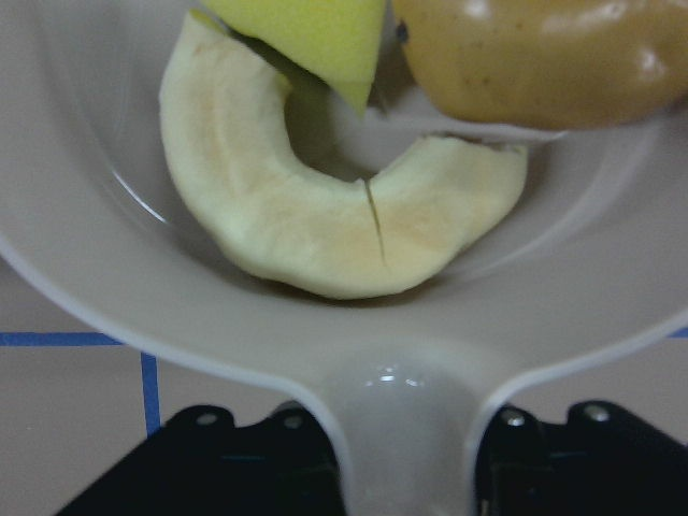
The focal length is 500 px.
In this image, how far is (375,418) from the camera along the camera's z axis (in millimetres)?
119

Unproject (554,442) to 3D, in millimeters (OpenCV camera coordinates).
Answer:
(40, 37, 101)

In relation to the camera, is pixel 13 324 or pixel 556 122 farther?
pixel 13 324

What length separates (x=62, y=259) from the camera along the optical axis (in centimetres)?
13.4

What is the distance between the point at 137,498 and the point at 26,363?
29.3cm

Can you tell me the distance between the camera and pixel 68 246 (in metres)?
0.139

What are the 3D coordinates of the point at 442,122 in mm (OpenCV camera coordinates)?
(30, -46, 170)

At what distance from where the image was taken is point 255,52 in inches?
6.19

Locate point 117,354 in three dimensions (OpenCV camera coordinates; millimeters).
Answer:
(-152, 63, 326)

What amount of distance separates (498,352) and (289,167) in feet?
0.261

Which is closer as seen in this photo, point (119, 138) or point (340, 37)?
point (340, 37)

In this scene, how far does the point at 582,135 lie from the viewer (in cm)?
16.8

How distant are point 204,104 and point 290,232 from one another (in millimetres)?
44

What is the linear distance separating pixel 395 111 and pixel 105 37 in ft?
0.320

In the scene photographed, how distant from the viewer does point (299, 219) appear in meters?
0.149

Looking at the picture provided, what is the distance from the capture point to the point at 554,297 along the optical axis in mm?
153

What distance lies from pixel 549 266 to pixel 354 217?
6.7cm

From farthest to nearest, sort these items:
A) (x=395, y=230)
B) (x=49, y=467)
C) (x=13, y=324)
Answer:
(x=49, y=467) → (x=13, y=324) → (x=395, y=230)

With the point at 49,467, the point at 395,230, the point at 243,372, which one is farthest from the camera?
the point at 49,467

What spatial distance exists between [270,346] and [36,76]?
4.32 inches

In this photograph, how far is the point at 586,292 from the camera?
152 mm

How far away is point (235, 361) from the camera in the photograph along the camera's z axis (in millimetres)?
128

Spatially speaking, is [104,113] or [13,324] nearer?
[104,113]
